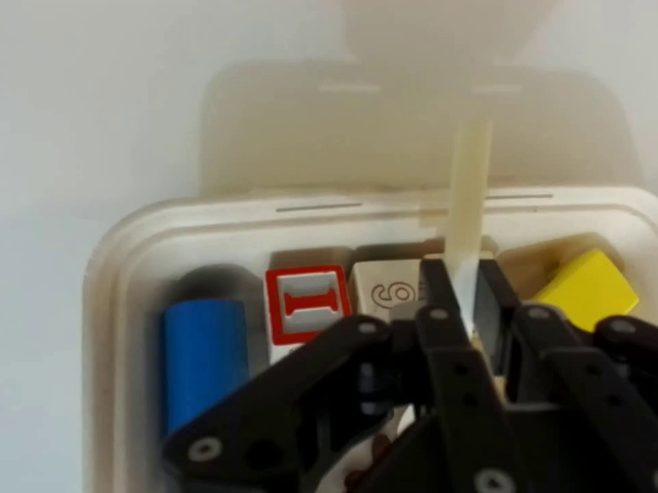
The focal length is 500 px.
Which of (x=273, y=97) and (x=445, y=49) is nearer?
(x=273, y=97)

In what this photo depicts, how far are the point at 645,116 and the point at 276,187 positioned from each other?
232mm

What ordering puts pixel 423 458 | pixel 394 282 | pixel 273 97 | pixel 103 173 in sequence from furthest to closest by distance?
pixel 273 97 > pixel 103 173 > pixel 394 282 > pixel 423 458

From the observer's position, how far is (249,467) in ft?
0.28

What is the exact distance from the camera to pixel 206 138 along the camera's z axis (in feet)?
0.79

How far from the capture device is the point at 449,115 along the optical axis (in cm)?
26.9

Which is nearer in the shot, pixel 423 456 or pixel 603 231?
pixel 423 456

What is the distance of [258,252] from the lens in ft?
0.65

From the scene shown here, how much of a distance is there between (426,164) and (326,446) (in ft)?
0.59

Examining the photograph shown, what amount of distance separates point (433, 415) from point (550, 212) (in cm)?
16.0

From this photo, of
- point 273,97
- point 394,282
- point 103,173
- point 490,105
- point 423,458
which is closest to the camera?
point 423,458

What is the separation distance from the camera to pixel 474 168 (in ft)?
0.52

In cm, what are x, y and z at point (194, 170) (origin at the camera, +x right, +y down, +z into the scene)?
(-6.1, -3.4, 23.3)

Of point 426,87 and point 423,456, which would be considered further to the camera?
point 426,87

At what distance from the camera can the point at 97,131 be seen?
0.757 ft

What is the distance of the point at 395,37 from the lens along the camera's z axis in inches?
10.95

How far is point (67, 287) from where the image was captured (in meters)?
0.21

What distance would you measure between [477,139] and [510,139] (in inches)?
5.14

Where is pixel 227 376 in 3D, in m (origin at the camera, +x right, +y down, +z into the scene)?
(-0.035, 0.045, 0.177)

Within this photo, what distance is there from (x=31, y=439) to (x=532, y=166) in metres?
0.26

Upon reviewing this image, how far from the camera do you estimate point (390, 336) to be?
120 millimetres

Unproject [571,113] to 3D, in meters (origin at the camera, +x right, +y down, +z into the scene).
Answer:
(0.143, -0.078, 0.286)

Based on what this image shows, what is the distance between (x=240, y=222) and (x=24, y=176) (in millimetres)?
102
